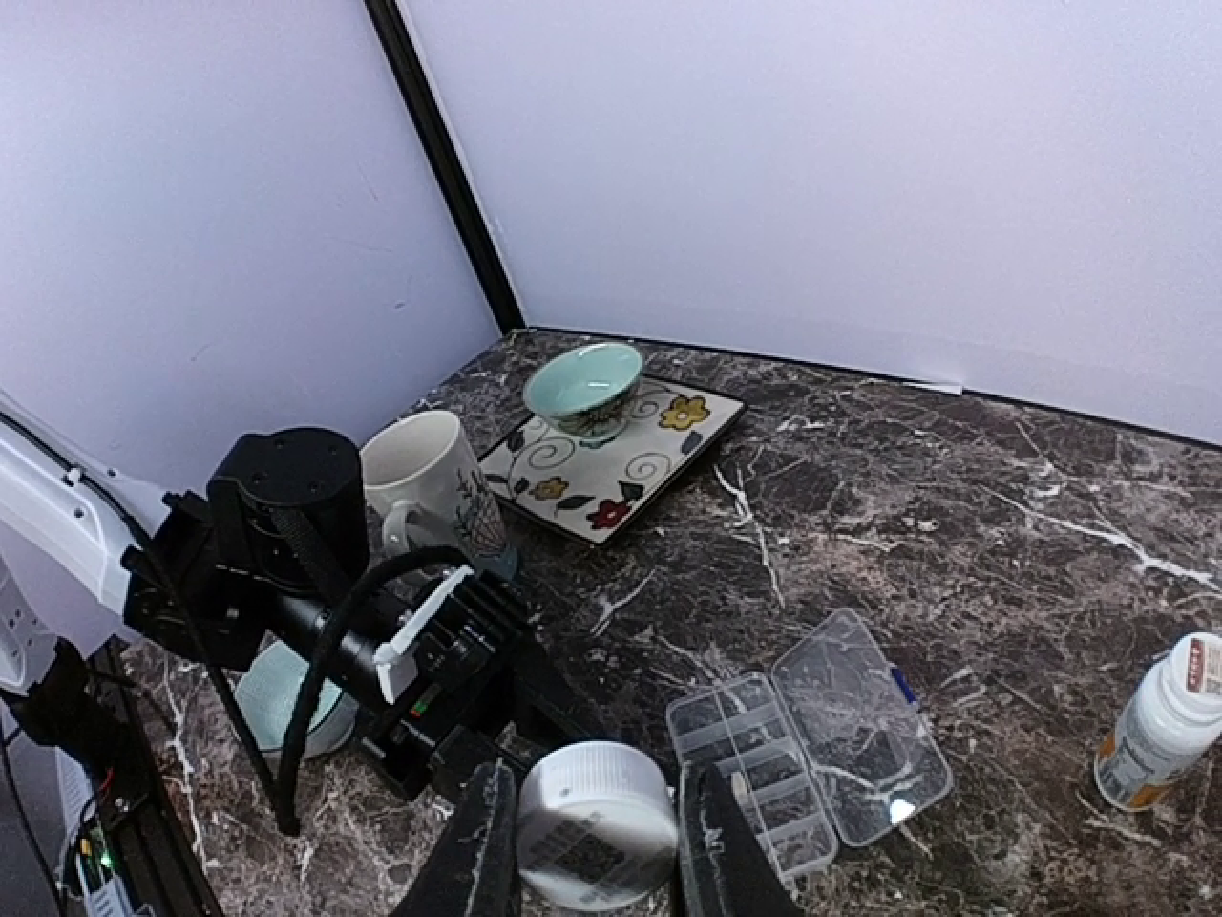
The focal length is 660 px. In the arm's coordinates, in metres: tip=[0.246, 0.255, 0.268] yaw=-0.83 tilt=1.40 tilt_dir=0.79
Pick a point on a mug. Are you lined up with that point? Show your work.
Mug: at (426, 488)
Spot straight below the gripper: (595, 792)
Error right in the image ~ -0.162 m
Error up in the image ~ 0.301 m
Image right, in the arm's axes = (cos(yaw), sin(yaw)) = (cos(-0.83), sin(-0.83)) = (0.675, -0.738)
Image up, in the arm's axes = (-sin(yaw), cos(yaw)) = (0.738, 0.675)
Move = error right * image right + error up * image up = -0.162 * (0.675, -0.738) + 0.301 * (0.738, 0.675) = (0.113, 0.323) m
New position = tip + move = (0.246, 0.255) + (0.113, 0.323) = (0.359, 0.578) m
Length of the move = sqrt(0.113**2 + 0.323**2) = 0.342 m
Lined up (within 0.02 m)? 0.342 >= 0.02, so no
